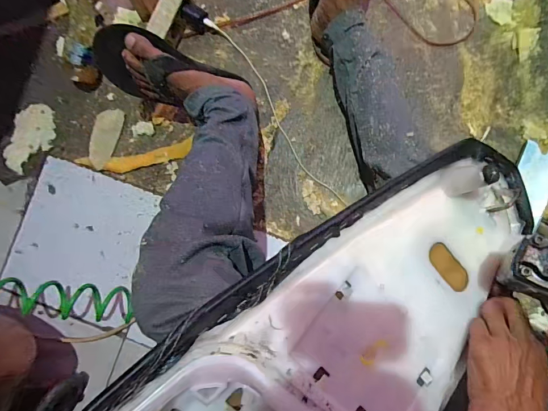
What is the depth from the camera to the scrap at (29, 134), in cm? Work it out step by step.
Edge pixels: (44, 104), (18, 174)
Actual size across the line of sight ≈ 15.8 cm
Size in the image = √((44 - 18)² + (174 - 104)²) = 75 px
Focal length ≈ 350 px
Depth = focal length × actual size / size in the image = 350 × 15.8 / 75 = 73.7 cm
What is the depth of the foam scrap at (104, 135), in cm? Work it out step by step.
Edge pixels: (117, 108), (97, 170)
Actual size across the line of sight ≈ 13.4 cm
Size in the image = √((117 - 97)² + (170 - 108)²) = 65 px
Depth = focal length × actual size / size in the image = 350 × 13.4 / 65 = 72.2 cm
